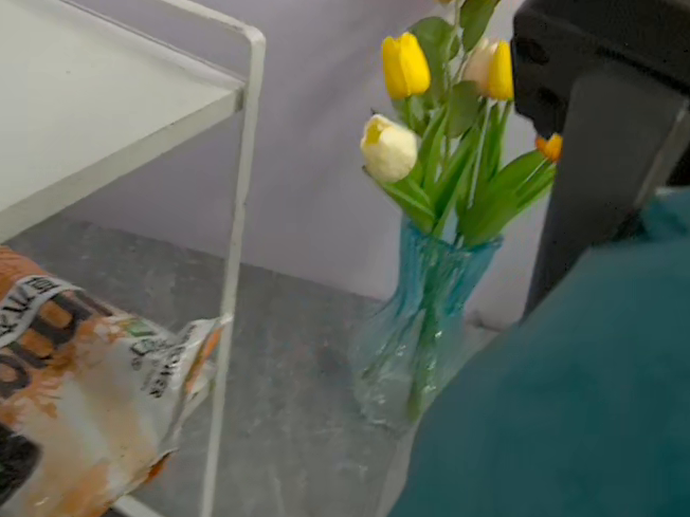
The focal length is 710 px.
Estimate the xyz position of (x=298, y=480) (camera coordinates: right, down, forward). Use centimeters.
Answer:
(-3.3, 16.6, 59.3)

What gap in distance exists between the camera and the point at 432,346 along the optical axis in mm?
612

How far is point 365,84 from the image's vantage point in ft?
2.225

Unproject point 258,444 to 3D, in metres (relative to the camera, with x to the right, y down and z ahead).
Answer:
(-0.068, 0.144, 0.614)

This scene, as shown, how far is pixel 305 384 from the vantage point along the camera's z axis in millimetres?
671

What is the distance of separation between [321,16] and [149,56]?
352 mm

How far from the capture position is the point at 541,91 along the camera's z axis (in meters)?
0.143

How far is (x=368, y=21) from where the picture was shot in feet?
2.126

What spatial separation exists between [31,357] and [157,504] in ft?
0.758

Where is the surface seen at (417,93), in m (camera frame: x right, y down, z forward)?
(0.056, -0.116, 0.520)

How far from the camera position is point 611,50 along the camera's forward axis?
0.385ft

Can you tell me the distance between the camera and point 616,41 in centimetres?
11.6

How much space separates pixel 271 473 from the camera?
23.37 inches

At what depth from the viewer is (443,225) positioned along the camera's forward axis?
539mm
